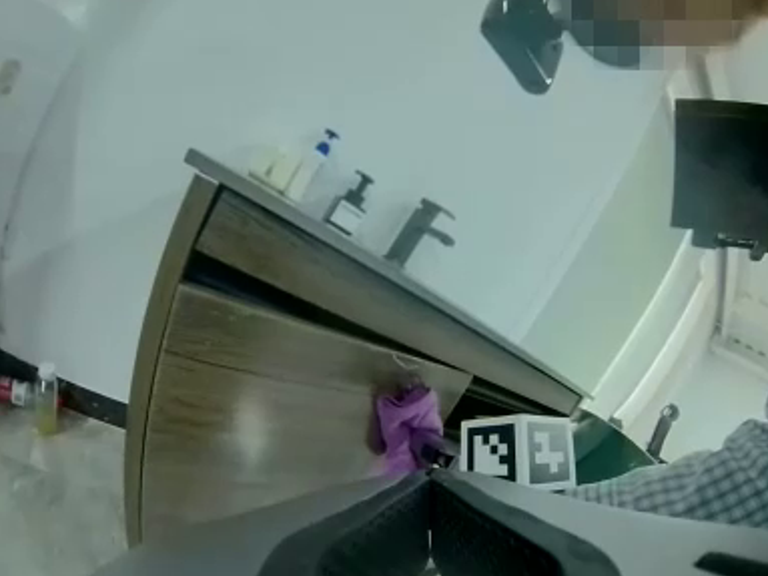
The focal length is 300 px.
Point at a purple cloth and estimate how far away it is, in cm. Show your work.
Pixel: (412, 424)
Endpoints: (381, 434), (442, 426)
Size in pixels = sqrt((442 - 381)^2 + (434 - 426)^2) = 62 px
Real size ≈ 8.1 cm
Depth = focal length * real size / size in pixels = 300 * 8.1 / 62 = 39.2 cm
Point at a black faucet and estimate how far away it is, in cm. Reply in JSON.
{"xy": [416, 227], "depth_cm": 75.2}
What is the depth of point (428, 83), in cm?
65.7
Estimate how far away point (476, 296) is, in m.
1.023
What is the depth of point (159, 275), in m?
0.192
